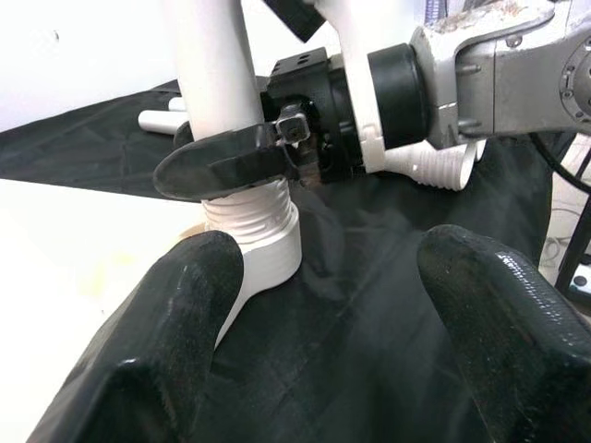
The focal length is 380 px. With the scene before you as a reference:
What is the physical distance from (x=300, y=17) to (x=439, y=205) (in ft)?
0.593

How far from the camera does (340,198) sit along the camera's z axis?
294mm

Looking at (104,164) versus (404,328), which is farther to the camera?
(104,164)

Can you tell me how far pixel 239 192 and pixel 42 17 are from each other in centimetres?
48.8

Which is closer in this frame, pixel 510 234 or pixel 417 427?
pixel 417 427

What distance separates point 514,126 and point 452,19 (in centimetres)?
5.0

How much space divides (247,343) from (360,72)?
143 mm

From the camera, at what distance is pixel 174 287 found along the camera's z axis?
6.8cm

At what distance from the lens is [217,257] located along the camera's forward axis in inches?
3.44

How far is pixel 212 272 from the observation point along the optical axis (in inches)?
3.22

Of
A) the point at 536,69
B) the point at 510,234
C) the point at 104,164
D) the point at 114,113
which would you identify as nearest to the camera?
the point at 536,69

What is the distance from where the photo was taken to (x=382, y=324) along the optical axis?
0.641ft

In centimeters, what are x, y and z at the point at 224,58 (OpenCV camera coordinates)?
(-3.2, -6.9, 15.9)

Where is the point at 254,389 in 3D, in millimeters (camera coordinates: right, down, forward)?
(-21, 80, 175)

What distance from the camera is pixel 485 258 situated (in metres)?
0.073

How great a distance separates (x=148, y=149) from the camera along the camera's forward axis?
400mm

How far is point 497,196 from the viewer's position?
0.913 feet

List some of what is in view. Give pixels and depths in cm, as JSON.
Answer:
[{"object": "socket", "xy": [263, 235], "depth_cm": 19.9}]
